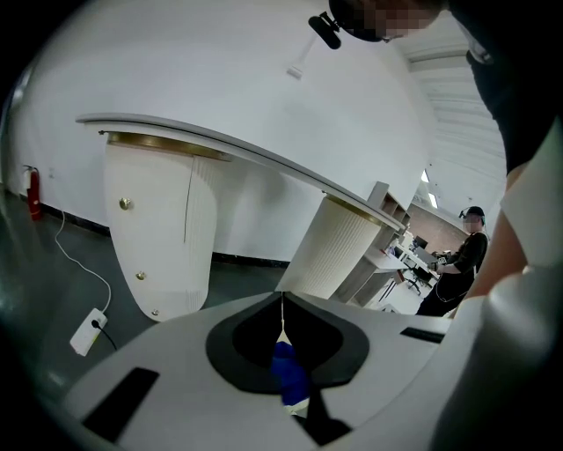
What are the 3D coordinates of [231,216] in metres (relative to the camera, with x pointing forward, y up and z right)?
(0.786, 0.061, -0.295)

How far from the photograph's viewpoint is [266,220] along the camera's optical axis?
872mm

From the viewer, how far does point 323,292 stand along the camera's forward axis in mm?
587

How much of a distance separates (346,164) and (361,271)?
857 mm

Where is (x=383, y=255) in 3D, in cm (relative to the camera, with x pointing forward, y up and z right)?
(119.0, -30.8, 110.1)

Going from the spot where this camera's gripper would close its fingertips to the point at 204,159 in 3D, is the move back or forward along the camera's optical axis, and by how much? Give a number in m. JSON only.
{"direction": "forward", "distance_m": 0.145}

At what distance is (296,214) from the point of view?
91.3 centimetres

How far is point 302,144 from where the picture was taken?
2.308ft

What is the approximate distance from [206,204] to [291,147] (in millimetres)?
602

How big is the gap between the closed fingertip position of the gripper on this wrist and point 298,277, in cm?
53.5

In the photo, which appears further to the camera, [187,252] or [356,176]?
[356,176]

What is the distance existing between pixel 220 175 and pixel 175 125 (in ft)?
0.657

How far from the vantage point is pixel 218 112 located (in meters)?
0.511

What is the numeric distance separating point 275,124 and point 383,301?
2540 millimetres

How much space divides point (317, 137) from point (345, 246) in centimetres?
65.3

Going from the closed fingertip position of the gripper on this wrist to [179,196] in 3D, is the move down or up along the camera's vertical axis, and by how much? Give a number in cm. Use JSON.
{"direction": "up", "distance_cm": 11.8}

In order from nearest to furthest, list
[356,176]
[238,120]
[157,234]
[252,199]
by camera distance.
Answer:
[157,234] < [238,120] < [252,199] < [356,176]

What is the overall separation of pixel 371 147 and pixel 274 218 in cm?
93.0

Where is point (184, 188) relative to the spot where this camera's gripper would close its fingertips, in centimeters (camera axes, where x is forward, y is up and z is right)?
(14.0, 13.5, -21.8)

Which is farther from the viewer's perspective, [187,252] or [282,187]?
[282,187]

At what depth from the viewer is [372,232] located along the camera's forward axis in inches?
17.61

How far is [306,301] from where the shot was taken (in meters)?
0.089

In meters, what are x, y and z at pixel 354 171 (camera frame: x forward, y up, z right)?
(0.875, 0.411, 0.562)

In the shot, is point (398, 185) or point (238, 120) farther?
point (398, 185)

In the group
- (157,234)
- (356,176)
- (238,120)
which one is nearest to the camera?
(157,234)

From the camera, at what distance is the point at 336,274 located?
21.25 inches

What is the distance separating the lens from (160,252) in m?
0.276
